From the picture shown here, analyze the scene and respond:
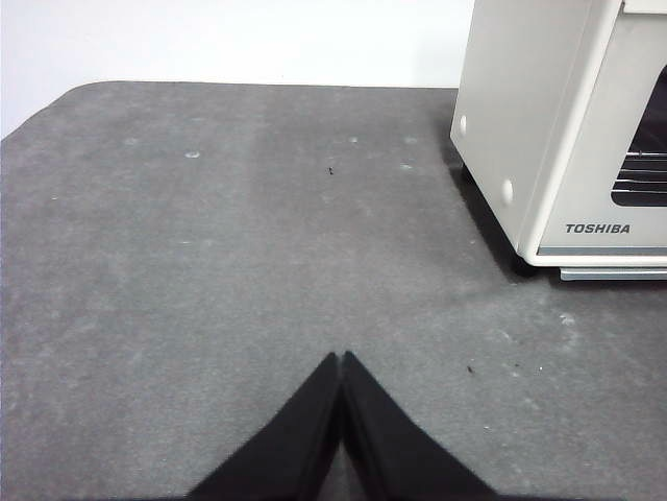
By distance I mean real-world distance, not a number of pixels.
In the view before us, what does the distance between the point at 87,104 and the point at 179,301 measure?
0.41 metres

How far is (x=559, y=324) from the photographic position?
0.30 meters

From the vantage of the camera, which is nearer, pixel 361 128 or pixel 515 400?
pixel 515 400

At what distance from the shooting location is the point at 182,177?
17.41 inches

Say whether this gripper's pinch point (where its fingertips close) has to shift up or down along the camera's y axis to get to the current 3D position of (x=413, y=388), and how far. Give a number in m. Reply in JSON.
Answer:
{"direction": "down", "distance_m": 0.045}

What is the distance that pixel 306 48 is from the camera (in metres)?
0.65

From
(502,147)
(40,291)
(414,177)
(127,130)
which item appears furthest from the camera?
(127,130)

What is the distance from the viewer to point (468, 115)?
412mm

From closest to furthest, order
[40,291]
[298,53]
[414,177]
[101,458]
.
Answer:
[101,458] → [40,291] → [414,177] → [298,53]

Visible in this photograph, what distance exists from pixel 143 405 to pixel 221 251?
5.33 inches

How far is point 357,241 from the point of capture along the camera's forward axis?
36.8cm

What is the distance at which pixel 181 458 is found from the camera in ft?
0.72

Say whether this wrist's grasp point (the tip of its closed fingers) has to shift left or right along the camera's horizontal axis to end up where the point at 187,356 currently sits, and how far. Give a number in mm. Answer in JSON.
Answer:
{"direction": "left", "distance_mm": 88}

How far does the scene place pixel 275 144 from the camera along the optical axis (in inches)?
20.20

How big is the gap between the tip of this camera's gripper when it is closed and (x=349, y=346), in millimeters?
159

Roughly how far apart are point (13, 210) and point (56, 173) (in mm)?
66

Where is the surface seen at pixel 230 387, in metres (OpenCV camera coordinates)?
(-0.059, 0.073, 0.252)

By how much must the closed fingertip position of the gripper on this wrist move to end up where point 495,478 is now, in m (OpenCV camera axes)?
(0.069, 0.074, 0.095)

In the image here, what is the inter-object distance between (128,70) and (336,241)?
0.47 metres

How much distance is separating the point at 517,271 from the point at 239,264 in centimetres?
20.1

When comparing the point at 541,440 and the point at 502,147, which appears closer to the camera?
the point at 541,440

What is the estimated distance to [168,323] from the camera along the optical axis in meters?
0.29

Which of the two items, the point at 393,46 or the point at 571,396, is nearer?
the point at 571,396

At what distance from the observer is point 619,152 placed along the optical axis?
0.27 m

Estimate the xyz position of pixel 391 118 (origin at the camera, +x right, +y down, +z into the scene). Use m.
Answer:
(0.062, -0.166, 0.594)

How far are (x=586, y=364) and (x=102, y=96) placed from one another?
62.5cm

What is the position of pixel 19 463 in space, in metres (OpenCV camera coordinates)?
(-0.146, 0.096, 0.214)
